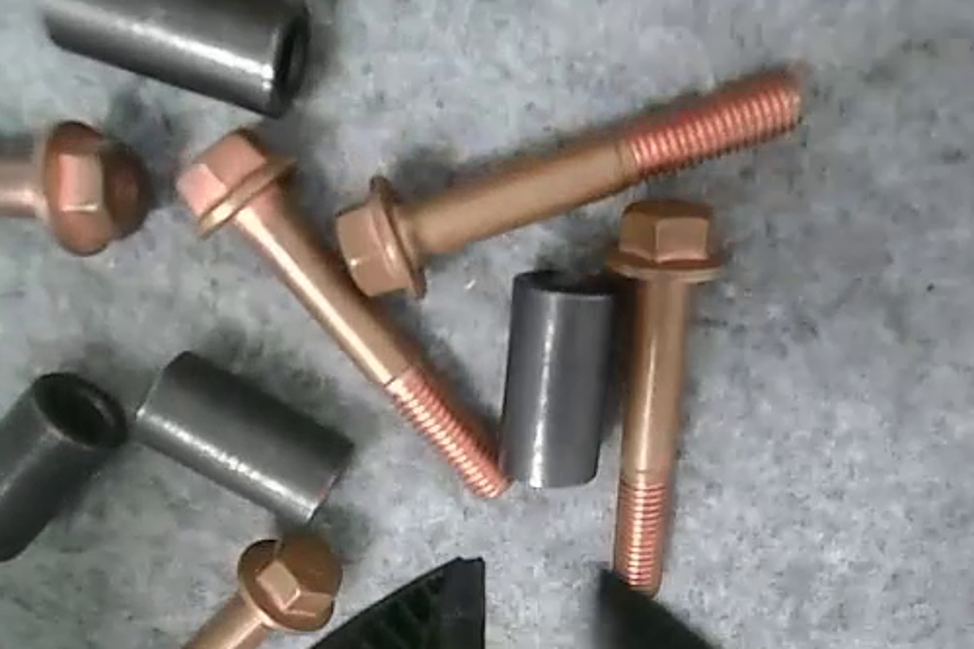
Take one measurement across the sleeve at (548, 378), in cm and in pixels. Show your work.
Actual size ≈ 1.7 cm
Edge pixels: (506, 375), (605, 384)
Apparent size = sqrt((605 - 506)^2 + (384 - 375)^2) = 99 px
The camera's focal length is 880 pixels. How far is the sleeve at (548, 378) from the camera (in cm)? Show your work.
Depth = focal length * actual size / apparent size = 880 * 1.7 / 99 = 15.1 cm
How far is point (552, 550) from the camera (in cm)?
17.4
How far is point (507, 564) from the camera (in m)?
0.18
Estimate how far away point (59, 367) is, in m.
0.16
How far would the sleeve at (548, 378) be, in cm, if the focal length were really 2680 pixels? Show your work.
Depth = focal length * actual size / apparent size = 2680 * 1.7 / 99 = 46.0 cm
